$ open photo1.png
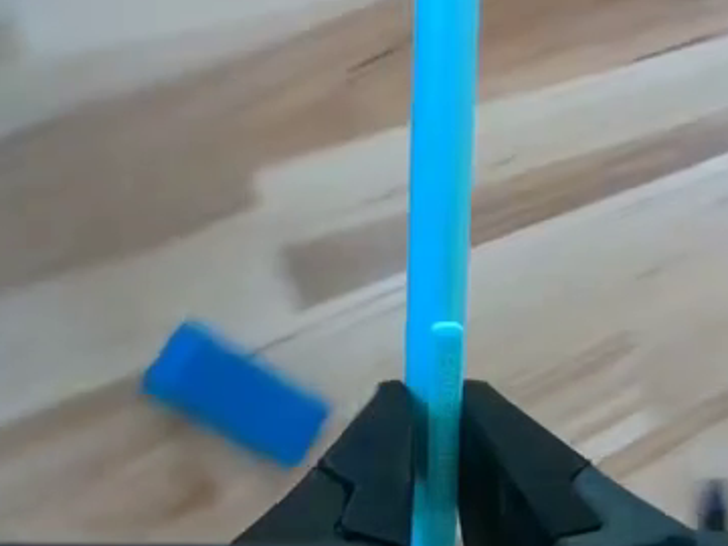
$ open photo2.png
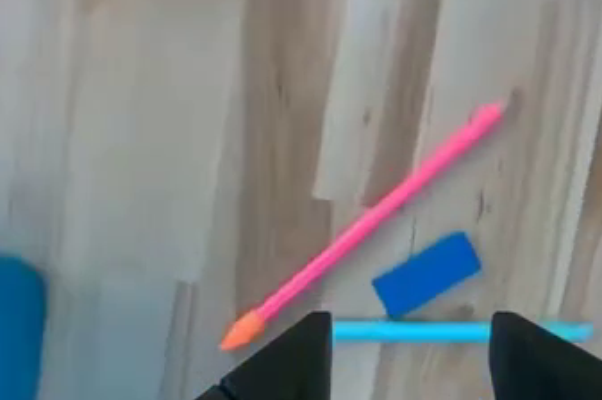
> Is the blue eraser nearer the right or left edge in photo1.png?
left
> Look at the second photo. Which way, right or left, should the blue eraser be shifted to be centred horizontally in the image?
left
